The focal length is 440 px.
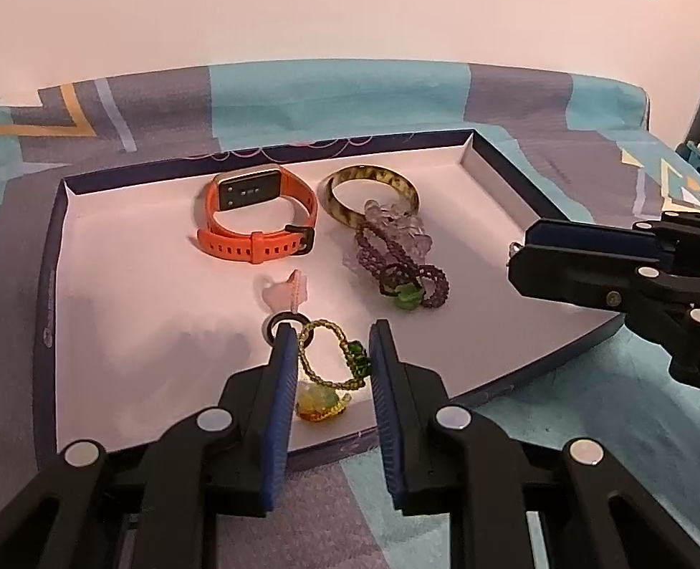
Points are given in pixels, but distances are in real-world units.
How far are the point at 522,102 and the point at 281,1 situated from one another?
29.0 cm

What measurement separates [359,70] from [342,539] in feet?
1.156

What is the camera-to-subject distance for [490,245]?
0.908 feet

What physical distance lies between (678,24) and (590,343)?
2.106ft

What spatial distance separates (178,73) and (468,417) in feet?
1.079

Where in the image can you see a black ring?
[271,327]

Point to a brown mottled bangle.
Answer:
[374,193]

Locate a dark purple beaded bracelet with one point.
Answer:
(403,272)

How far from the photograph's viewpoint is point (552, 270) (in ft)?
0.453

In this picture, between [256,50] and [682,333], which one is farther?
[256,50]

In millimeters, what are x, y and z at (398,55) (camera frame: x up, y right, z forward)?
(212, 47, 371)

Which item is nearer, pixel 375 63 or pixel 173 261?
pixel 173 261

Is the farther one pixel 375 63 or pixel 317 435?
pixel 375 63

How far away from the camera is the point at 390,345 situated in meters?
0.111

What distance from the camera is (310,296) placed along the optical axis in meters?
0.228

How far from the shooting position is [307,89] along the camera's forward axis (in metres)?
0.343

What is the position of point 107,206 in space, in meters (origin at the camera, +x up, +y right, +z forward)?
(0.045, -0.150, 0.239)

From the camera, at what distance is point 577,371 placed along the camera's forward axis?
0.218 metres

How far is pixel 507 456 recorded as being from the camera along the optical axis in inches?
2.85

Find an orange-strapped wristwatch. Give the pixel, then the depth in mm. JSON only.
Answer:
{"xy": [256, 215], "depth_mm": 263}

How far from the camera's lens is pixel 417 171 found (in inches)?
12.64
